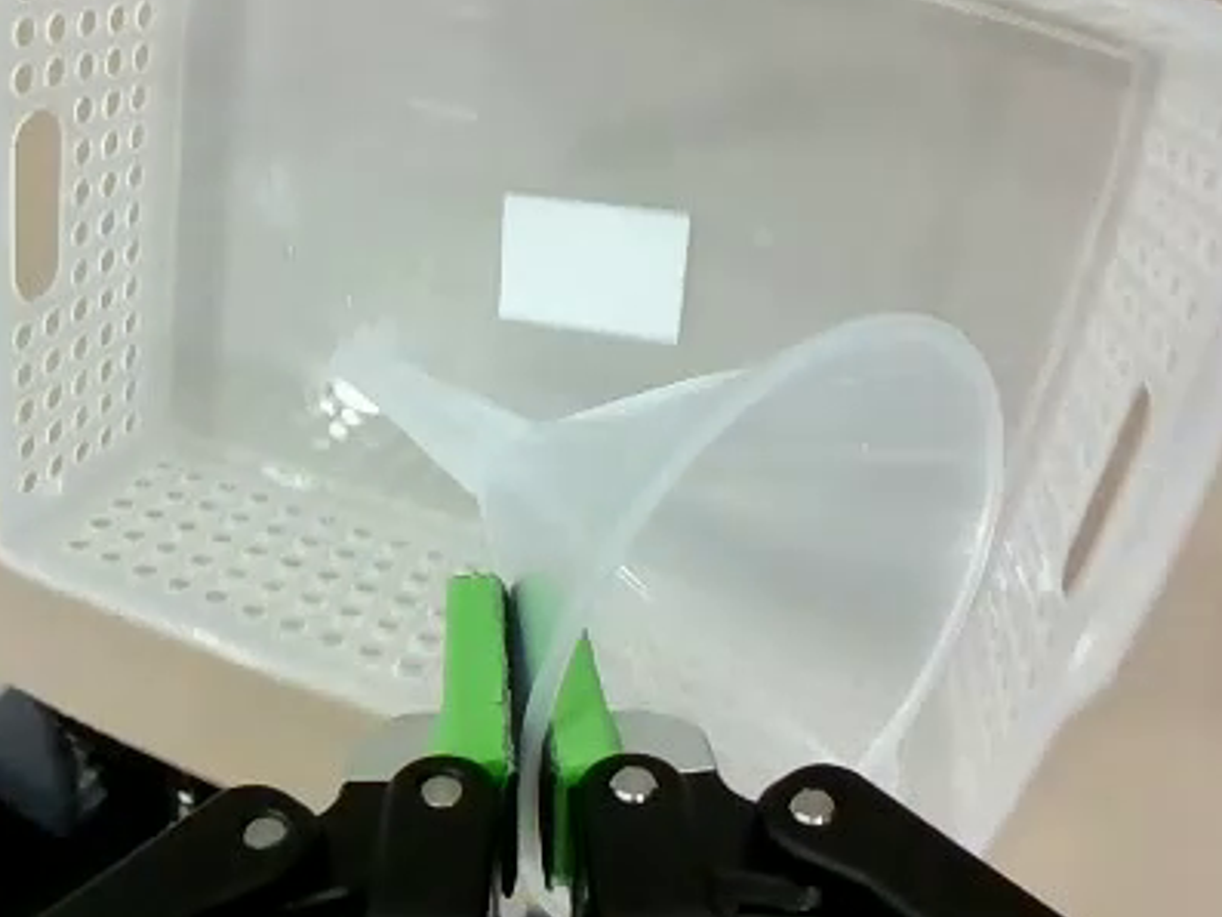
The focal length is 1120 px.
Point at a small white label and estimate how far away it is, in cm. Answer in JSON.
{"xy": [598, 269], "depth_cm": 29.8}
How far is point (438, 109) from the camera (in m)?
0.295
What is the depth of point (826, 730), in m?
0.171
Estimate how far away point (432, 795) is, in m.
0.102
